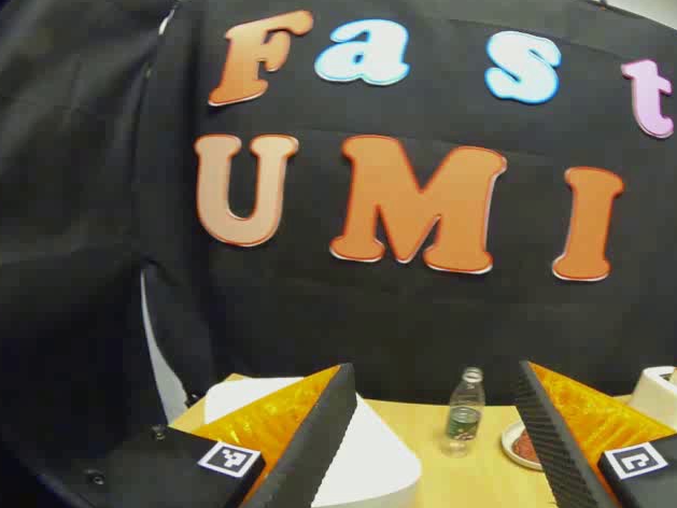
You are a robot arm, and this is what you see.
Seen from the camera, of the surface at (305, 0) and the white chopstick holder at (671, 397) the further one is the surface at (305, 0).
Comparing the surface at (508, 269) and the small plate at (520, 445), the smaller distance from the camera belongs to the small plate at (520, 445).
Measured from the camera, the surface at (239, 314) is 87 centimeters away.
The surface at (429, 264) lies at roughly 71 centimeters from the camera.
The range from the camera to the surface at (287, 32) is 74 centimeters.
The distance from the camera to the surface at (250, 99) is 77 centimeters.
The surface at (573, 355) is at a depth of 67 centimeters.
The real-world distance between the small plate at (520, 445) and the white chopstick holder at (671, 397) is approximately 33 centimeters.
